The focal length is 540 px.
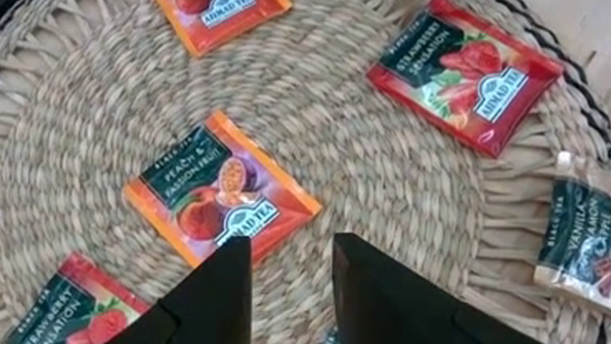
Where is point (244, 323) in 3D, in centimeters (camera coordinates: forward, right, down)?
(8.4, -1.0, 2.4)

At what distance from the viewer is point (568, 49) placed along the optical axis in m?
0.296

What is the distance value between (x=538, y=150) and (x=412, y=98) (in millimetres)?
64

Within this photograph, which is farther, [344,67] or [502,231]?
[344,67]

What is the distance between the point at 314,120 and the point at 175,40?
95 millimetres

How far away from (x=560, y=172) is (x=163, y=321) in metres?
0.230

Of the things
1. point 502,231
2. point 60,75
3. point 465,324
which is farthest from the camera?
point 60,75

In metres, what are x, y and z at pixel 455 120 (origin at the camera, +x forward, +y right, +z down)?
(0.270, 0.072, -0.025)

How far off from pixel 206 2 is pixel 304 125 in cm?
9.7

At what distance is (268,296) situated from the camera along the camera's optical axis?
9.65 inches

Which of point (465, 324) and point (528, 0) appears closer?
point (465, 324)

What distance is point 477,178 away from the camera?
0.265 m

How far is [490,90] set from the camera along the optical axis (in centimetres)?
27.5

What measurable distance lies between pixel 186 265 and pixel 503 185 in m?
0.154

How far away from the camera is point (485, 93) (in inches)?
10.79

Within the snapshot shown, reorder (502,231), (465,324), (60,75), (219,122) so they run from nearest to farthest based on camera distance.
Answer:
1. (465,324)
2. (502,231)
3. (219,122)
4. (60,75)

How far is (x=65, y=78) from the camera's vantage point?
297 millimetres

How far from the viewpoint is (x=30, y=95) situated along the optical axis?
0.294 metres

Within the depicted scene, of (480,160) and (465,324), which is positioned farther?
(480,160)

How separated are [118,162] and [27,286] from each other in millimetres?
77

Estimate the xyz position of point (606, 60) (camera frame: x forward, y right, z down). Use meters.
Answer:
(0.293, 0.154, -0.057)

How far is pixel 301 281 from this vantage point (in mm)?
248

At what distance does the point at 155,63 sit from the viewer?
0.974 feet
